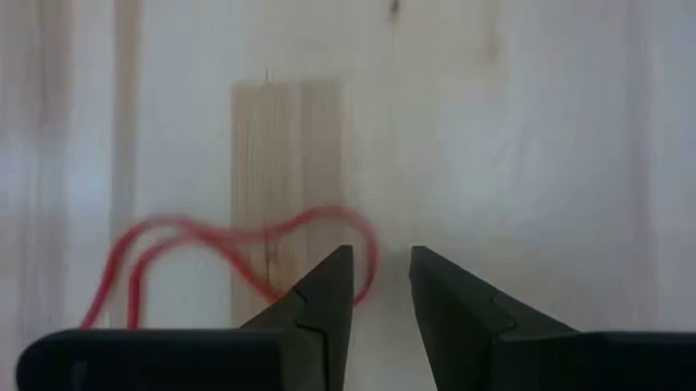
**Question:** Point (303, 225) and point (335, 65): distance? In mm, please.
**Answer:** 56

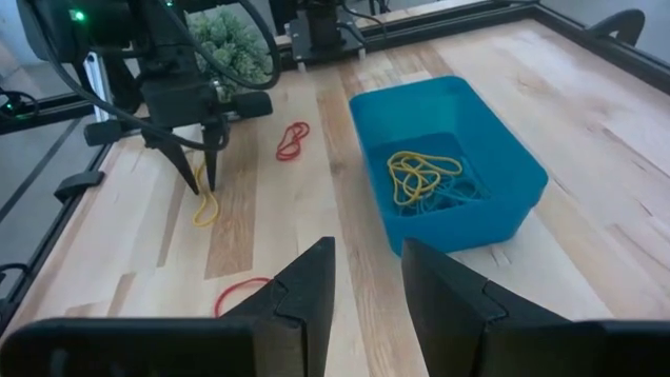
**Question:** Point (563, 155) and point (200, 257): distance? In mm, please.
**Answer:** 383

